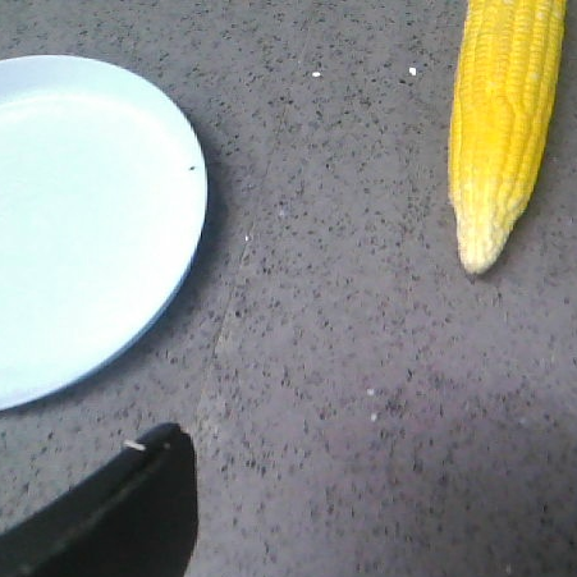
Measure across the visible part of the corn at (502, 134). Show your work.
Real span ≈ 4.3 cm
Endpoints: (451, 127), (543, 140)
Apparent span = √((543 − 451)² + (140 − 127)²) = 93 px
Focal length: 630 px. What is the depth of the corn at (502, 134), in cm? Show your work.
Depth = focal length × real span ÷ apparent span = 630 × 4.3 ÷ 93 = 29.1 cm
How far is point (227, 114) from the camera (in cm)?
34.2
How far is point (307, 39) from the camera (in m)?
0.364
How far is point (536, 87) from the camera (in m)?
0.294
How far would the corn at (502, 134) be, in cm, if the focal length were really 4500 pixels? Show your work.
Depth = focal length × real span ÷ apparent span = 4500 × 4.3 ÷ 93 = 208.1 cm
